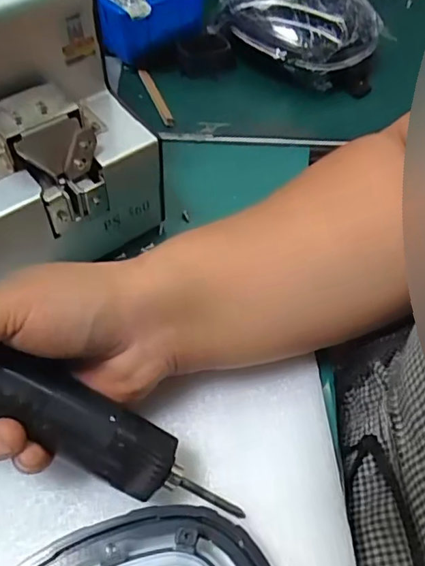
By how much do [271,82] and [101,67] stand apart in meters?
0.194

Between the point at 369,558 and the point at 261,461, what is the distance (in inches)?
3.35

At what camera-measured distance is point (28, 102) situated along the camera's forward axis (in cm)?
27.8

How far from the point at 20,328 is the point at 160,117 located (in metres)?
0.265

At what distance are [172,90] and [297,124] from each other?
0.380 ft

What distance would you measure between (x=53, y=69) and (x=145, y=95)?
6.64 inches

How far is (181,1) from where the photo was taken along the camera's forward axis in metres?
0.455

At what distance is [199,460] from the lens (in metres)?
0.274

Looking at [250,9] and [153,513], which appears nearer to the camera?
[153,513]

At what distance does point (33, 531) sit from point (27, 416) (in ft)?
0.209

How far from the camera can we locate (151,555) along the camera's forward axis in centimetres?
23.5

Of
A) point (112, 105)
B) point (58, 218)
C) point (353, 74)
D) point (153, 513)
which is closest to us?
point (153, 513)

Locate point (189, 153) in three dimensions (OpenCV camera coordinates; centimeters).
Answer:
(-1.8, -10.3, 42.2)

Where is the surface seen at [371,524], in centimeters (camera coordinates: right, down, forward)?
(9.0, 13.8, 29.3)

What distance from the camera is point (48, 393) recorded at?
0.239 m

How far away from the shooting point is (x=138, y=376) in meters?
0.252

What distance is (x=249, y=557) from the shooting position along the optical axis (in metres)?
0.238

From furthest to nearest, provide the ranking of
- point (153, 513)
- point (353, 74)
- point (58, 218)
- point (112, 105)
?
point (353, 74) → point (112, 105) → point (58, 218) → point (153, 513)

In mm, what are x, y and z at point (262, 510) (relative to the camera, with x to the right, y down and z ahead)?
(25, 115, 261)

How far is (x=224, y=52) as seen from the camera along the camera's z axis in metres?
0.461

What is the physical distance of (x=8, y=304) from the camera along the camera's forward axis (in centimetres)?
21.9

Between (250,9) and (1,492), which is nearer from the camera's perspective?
(1,492)
